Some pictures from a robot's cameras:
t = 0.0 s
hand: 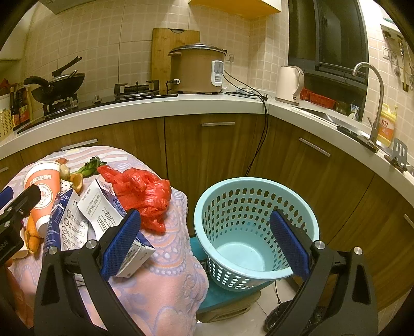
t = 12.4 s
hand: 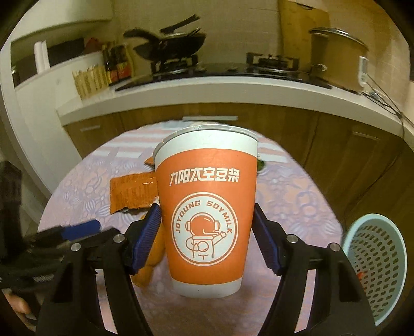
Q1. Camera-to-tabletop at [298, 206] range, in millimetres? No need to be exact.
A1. It's about 202 mm away.

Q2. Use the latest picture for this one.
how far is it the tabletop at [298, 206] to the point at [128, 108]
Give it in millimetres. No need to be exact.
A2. They're about 477 mm apart.

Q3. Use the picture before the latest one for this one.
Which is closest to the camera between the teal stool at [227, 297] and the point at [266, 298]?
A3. It's the teal stool at [227, 297].

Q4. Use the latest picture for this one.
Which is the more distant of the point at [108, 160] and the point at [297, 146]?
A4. the point at [297, 146]

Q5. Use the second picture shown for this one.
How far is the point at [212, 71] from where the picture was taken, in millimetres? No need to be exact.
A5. 417 mm, roughly.

